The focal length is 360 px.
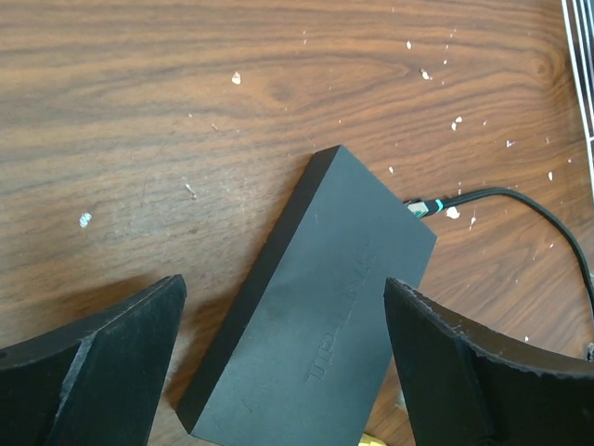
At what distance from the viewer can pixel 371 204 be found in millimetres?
211

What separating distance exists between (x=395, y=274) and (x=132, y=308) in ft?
0.519

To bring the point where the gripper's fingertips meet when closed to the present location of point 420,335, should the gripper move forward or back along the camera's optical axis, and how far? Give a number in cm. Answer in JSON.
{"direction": "back", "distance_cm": 4.5}

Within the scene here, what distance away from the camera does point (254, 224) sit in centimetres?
19.8

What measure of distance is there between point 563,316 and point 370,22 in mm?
383

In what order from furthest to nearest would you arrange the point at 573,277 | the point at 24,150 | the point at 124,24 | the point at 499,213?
the point at 573,277 → the point at 499,213 → the point at 124,24 → the point at 24,150

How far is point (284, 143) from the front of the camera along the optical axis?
0.210 metres

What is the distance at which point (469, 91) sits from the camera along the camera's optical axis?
1.031ft

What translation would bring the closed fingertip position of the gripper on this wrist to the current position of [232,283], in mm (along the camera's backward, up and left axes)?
(-42, -6, 29)

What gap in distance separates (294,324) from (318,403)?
0.045 meters

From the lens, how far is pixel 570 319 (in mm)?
416

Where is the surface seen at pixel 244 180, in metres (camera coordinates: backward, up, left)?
(-0.195, 0.024, 0.031)

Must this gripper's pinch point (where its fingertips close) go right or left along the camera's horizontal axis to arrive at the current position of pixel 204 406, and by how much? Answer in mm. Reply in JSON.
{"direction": "left", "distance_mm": 34}

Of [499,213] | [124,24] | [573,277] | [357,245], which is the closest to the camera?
[124,24]

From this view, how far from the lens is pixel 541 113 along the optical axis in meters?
0.389

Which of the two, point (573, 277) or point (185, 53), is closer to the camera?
point (185, 53)

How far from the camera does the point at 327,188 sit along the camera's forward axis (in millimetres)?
194

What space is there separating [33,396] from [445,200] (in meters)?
0.280

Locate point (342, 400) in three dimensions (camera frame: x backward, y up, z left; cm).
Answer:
(-19.7, -9.6, -2.2)

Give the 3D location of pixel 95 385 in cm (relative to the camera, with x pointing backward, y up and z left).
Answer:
(-8.3, -3.7, 4.8)

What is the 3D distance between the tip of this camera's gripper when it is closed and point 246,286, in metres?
0.046

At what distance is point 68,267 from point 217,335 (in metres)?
0.075

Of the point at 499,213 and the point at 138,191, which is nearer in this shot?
the point at 138,191

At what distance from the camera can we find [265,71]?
204 millimetres

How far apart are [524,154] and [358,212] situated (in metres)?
0.260

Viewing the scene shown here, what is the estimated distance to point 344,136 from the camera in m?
0.235

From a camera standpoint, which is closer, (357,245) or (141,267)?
(141,267)
